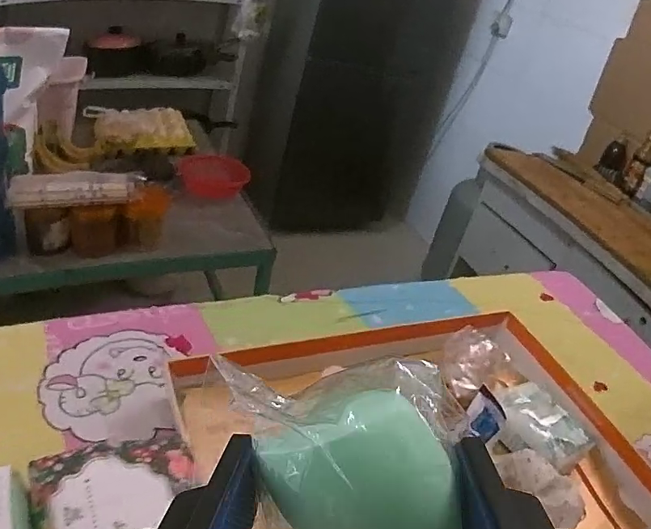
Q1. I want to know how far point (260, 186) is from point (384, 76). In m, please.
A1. Going straight from point (260, 186) to point (384, 76) covers 0.72 metres.

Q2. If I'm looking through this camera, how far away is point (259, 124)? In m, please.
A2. Point (259, 124) is at a depth of 2.16 metres.

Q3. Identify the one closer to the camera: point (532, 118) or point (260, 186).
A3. Point (532, 118) and point (260, 186) differ in depth, and the closer of them is point (532, 118).

